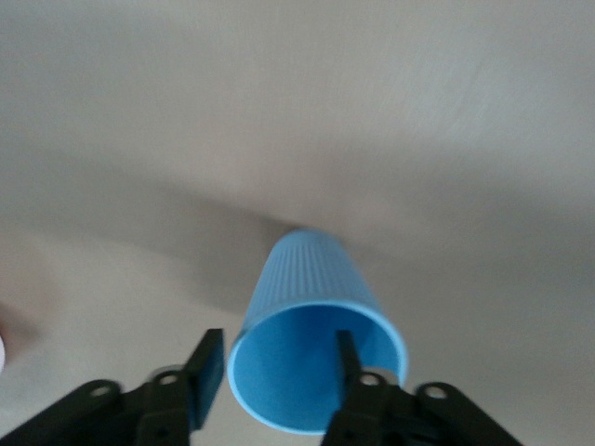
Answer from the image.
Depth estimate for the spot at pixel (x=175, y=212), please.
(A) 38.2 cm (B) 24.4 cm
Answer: B
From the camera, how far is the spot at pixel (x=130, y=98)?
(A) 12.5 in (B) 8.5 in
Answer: B
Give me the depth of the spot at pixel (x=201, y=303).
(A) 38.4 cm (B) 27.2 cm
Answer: B
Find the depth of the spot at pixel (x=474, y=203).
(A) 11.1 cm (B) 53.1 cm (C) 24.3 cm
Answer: C
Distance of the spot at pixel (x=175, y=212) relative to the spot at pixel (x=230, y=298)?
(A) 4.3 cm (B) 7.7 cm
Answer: B
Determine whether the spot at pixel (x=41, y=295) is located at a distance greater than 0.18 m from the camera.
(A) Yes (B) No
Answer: A
